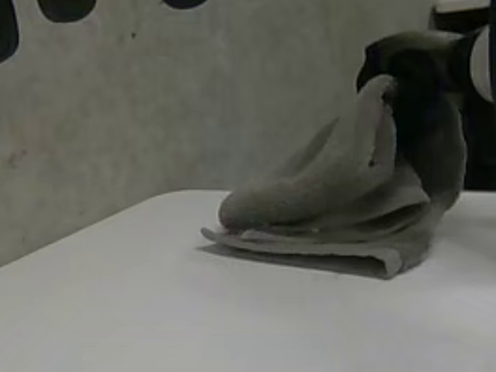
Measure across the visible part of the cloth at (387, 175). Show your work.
Physical span ≈ 18.6 cm
Edge pixels: (289, 258), (459, 116)
Apparent span = √((459 - 289)² + (258 - 116)²) = 222 px
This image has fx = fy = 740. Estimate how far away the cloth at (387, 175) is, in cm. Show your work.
Depth = focal length · physical span / apparent span = 740 · 18.6 / 222 = 62.0 cm
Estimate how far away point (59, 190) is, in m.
0.875
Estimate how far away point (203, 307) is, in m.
0.602
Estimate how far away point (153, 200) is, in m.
0.983
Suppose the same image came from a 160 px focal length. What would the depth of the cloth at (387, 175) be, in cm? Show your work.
Depth = focal length · physical span / apparent span = 160 · 18.6 / 222 = 13.4 cm
